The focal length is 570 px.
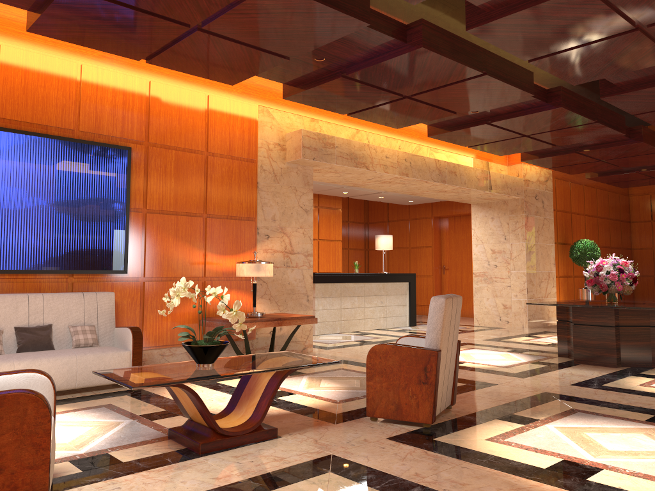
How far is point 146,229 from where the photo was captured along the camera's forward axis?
6.64 m

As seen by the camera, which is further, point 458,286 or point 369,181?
point 458,286

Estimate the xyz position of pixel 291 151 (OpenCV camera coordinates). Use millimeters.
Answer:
(-507, -1023, 8092)

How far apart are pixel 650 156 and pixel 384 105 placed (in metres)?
6.13

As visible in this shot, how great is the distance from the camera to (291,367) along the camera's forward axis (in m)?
3.88

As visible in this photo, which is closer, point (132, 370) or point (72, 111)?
point (132, 370)

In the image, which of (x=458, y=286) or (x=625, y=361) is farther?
(x=458, y=286)

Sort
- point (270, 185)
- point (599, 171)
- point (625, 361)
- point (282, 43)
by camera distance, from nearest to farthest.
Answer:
point (282, 43) < point (625, 361) < point (270, 185) < point (599, 171)

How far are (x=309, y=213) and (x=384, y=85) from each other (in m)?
2.56

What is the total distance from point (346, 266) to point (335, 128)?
8.13m

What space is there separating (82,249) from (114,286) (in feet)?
1.83

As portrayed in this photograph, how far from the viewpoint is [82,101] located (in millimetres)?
6237

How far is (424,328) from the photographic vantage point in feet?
38.9

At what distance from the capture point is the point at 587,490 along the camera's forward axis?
2.96 meters

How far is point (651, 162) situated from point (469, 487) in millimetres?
9972

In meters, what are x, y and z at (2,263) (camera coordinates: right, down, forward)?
(-3.18, 0.39, 5.56)

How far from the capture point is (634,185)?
45.1ft

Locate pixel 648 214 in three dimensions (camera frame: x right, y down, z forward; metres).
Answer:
(9.39, -0.24, 16.57)

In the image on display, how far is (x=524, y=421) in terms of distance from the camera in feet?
14.3

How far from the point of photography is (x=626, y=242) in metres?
16.6

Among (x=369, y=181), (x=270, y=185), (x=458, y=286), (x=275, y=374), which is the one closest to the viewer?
(x=275, y=374)

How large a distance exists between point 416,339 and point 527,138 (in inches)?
211

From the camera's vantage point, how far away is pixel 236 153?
756cm
